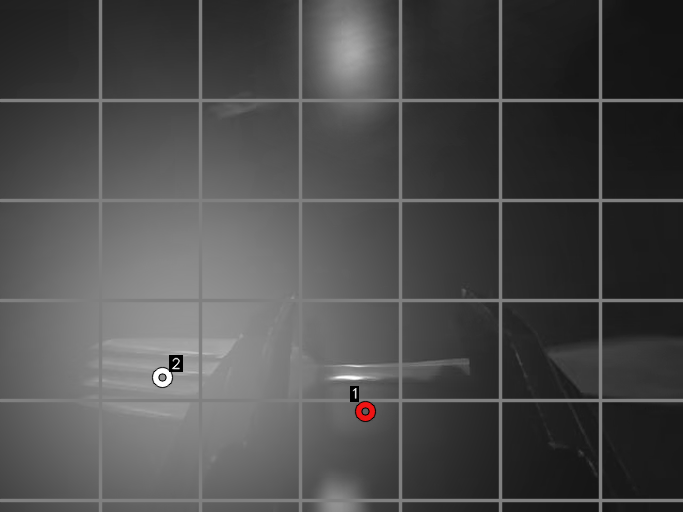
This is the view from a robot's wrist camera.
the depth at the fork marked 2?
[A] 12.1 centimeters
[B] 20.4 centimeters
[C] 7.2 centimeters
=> A
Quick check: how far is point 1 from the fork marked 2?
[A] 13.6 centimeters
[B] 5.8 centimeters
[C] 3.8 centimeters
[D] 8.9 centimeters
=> B
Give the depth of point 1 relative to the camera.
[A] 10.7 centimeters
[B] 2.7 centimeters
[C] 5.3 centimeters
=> A
